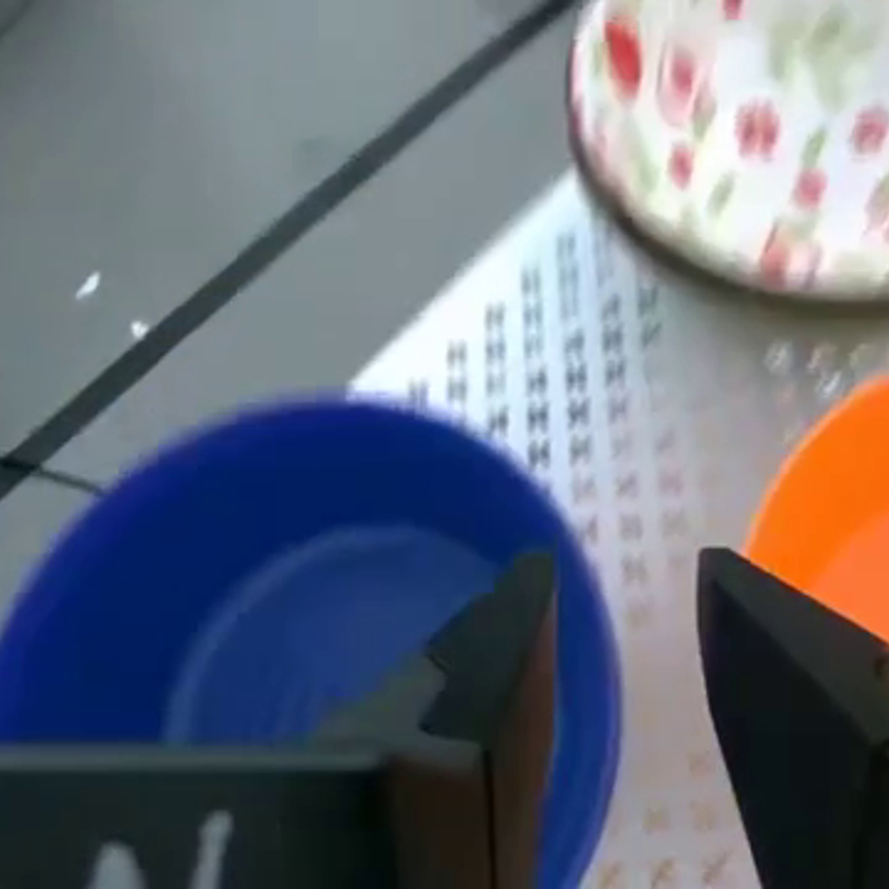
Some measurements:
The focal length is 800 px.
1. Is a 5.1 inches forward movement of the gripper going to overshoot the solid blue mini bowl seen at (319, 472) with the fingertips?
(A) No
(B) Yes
B
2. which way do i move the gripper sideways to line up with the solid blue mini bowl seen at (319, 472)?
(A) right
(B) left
B
